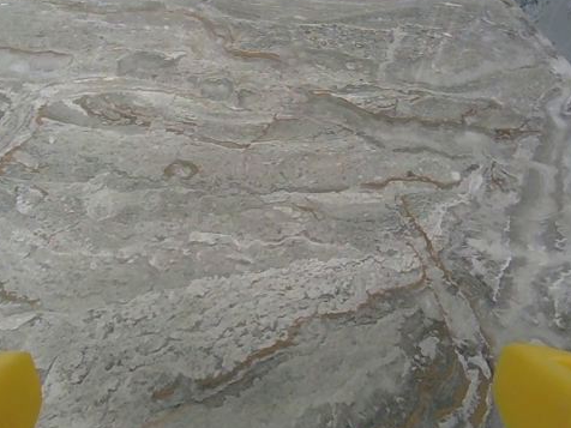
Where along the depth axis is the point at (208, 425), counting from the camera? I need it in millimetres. 145 mm
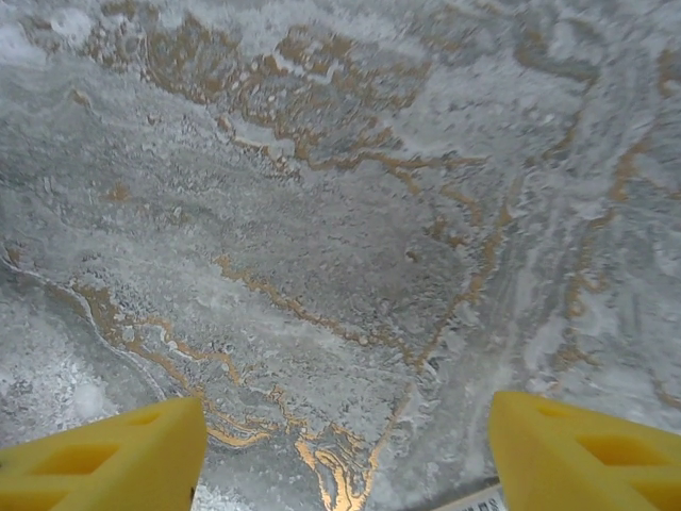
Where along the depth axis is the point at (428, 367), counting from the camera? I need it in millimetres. 128 mm
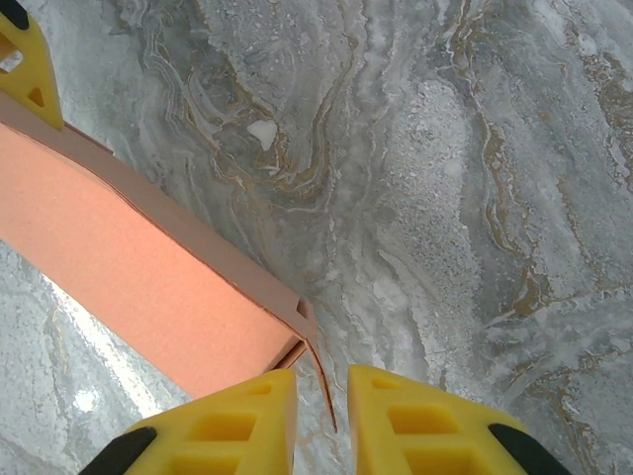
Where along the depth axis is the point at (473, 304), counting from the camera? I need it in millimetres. 237 mm
